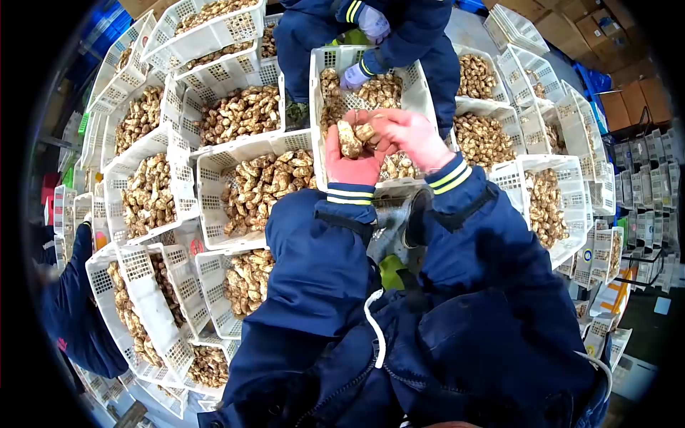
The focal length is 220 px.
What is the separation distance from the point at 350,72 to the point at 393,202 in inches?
21.05

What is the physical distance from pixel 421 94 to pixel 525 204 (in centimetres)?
44.8

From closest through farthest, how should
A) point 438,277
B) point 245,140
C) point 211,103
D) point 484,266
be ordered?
point 484,266
point 438,277
point 245,140
point 211,103

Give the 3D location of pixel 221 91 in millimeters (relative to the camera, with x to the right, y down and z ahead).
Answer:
(-613, -544, 722)

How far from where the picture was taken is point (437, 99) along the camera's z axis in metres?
0.641

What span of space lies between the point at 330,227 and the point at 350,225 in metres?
0.032

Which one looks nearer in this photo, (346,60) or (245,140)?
(346,60)

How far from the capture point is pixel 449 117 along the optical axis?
2.291 ft

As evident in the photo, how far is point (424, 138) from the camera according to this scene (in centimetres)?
28.5

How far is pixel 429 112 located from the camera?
59.0 cm

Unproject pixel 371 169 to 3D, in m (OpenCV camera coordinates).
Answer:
(0.021, -0.072, 0.356)

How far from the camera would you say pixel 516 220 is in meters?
0.262

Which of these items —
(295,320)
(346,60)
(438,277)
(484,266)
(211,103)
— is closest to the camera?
(295,320)

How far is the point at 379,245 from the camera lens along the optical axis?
34.85 inches

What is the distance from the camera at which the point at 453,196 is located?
284mm

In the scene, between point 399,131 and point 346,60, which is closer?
point 399,131

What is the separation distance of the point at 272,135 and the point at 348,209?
20.40 inches

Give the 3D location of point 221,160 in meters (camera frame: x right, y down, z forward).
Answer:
(-0.537, -0.207, 0.719)

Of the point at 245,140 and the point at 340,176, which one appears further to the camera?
the point at 245,140

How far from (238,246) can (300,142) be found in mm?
435

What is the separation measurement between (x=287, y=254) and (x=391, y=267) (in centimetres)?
58.3

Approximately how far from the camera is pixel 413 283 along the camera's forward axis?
1.355 ft

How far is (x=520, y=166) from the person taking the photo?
0.439 metres
